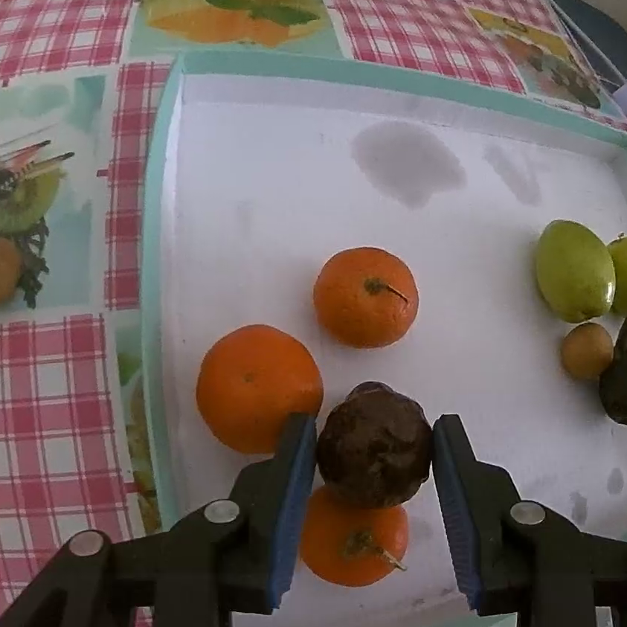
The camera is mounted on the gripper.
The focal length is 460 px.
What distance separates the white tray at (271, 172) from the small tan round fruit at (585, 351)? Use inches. That's roughly 6.3 inches.
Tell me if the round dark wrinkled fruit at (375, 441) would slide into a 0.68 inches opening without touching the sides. No.
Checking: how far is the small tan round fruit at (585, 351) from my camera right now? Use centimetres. About 19.4 centimetres.
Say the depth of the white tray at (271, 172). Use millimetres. 185 millimetres, roughly.
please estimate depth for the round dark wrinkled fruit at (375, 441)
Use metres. Roughly 0.111 metres.
